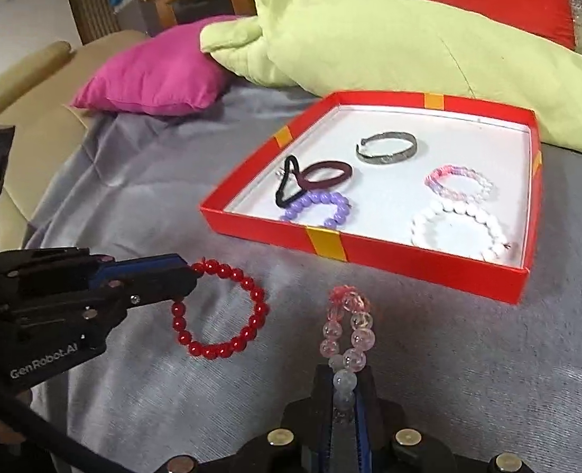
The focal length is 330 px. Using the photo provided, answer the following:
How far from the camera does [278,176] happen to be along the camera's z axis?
1.109 feet

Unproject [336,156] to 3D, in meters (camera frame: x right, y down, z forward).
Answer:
(0.046, -0.085, 0.333)

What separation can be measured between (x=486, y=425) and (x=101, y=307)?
188mm

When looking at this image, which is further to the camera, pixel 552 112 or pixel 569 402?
pixel 552 112

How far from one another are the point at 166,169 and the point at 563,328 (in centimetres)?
51.4

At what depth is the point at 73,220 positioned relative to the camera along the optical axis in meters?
0.49

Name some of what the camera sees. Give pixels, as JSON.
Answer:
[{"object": "pale pink bead bracelet", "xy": [349, 334]}]

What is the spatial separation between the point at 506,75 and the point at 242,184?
12.61 inches

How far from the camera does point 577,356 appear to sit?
117mm

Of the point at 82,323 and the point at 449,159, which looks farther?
the point at 449,159

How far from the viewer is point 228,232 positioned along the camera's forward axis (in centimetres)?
28.6

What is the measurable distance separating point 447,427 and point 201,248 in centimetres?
24.2

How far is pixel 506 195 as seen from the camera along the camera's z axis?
0.727 ft

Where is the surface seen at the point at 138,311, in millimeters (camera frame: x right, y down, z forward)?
(-131, 58, 249)

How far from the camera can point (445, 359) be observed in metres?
0.15

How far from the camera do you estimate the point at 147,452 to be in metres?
0.16

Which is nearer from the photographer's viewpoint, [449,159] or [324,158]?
[449,159]

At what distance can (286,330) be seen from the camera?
0.630 feet
